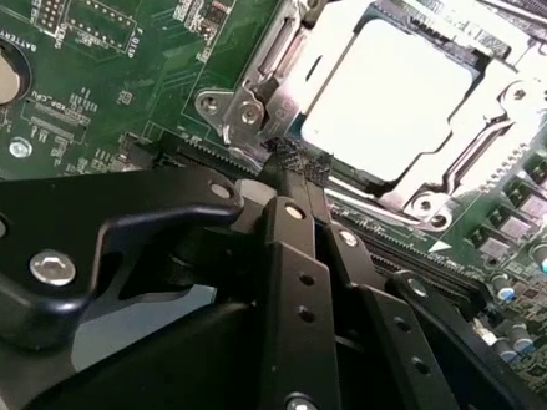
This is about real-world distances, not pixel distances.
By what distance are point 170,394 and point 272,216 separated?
0.054 meters

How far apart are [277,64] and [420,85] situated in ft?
0.142

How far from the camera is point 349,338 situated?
0.315ft

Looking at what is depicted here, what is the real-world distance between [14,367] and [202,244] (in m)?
0.047

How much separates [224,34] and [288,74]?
0.075ft

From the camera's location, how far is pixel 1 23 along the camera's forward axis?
14.8 centimetres

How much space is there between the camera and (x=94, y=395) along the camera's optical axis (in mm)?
60

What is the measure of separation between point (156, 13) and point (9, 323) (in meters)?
0.109

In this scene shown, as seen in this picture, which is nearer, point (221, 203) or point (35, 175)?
point (221, 203)

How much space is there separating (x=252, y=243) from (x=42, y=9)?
0.100m

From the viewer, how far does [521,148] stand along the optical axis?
17.0 cm

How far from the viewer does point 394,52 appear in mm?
145

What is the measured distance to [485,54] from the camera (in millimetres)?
148

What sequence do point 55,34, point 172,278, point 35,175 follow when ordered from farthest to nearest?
1. point 35,175
2. point 55,34
3. point 172,278

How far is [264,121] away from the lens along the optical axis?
159 mm

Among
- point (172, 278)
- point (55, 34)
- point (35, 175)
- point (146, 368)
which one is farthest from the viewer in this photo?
point (35, 175)

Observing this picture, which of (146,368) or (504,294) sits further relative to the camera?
(504,294)

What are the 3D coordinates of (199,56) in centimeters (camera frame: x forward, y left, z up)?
(15.3, 2.3, 4.6)

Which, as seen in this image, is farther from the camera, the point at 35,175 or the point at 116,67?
the point at 35,175

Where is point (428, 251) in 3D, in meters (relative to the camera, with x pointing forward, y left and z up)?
(0.194, -0.060, -0.018)

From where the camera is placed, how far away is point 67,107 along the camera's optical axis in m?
0.162

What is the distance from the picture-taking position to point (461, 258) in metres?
0.196

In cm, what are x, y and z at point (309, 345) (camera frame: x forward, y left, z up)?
(7.5, -0.5, -2.1)
